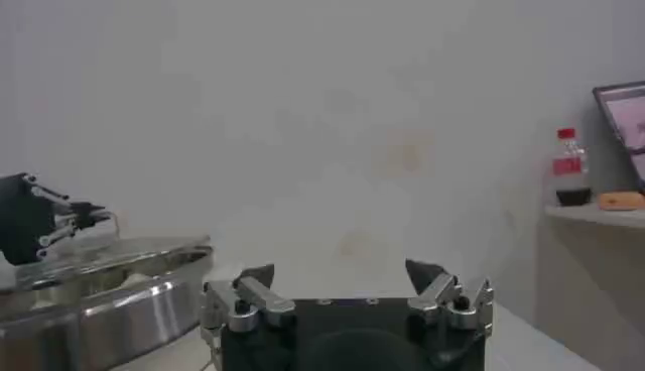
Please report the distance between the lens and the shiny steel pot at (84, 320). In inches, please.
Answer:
12.2 in
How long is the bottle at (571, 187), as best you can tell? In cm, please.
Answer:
16.8 cm
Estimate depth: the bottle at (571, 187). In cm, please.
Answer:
70.2 cm
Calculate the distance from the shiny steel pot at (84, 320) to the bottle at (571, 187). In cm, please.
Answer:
86.8 cm
